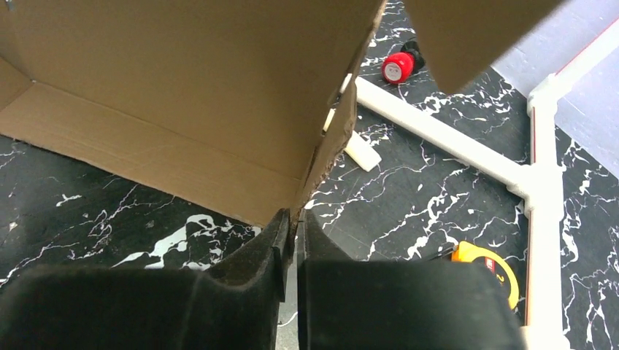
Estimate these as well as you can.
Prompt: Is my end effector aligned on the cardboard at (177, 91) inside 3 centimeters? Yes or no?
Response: No.

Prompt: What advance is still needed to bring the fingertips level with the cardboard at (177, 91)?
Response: 10.9 centimeters.

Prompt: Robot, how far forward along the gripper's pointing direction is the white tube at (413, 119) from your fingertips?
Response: 19.0 centimeters.

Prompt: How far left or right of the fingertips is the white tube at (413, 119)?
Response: 12.5 centimeters right.

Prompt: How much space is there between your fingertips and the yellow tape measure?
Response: 20.2 centimeters.

